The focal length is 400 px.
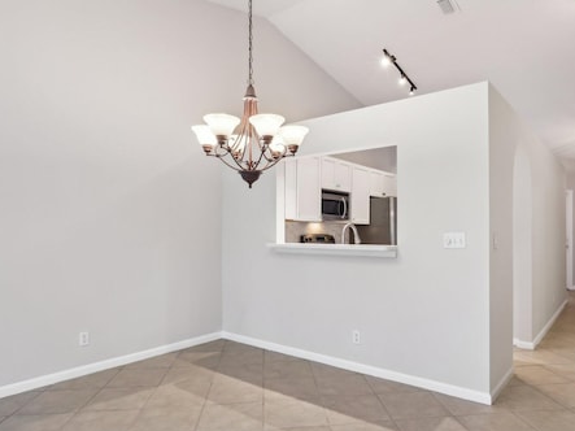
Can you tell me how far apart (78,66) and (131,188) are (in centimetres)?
109

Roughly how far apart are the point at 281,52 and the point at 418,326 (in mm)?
3815

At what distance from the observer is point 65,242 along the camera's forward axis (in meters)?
3.54

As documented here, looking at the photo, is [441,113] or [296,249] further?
[296,249]

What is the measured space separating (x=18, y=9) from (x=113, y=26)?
722mm

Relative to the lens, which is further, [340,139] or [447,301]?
[340,139]

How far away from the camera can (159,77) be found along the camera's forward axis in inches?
164

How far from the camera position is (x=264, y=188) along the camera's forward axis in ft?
13.9

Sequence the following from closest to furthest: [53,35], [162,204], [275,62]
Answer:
[53,35], [162,204], [275,62]

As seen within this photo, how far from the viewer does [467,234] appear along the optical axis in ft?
9.17

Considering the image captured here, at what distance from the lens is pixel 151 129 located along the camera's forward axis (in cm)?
411

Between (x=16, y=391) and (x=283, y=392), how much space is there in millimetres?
2034

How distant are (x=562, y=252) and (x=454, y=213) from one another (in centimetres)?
422

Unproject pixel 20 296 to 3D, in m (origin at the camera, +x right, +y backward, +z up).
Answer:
(-2.04, -3.30, -0.63)

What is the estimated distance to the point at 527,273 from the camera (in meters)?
3.92

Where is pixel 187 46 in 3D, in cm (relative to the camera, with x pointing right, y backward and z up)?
(-101, -440, 175)

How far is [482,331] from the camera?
2701mm

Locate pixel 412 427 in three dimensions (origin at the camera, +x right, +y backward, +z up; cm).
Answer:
(78, -239, -132)

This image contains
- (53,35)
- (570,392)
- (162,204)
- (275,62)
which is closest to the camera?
(570,392)

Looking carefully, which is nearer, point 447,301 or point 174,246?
point 447,301

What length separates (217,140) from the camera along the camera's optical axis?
273 centimetres

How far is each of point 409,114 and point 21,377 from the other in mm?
3646

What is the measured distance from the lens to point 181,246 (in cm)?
431
